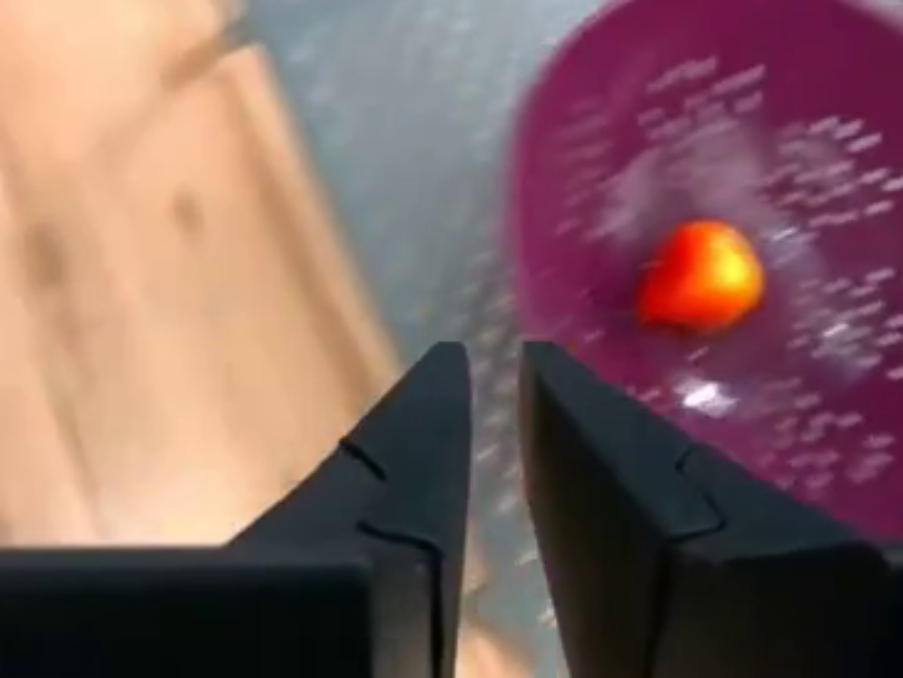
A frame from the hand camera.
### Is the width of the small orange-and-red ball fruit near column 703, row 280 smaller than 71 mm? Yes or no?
yes

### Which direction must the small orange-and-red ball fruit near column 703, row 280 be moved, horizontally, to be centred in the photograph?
left

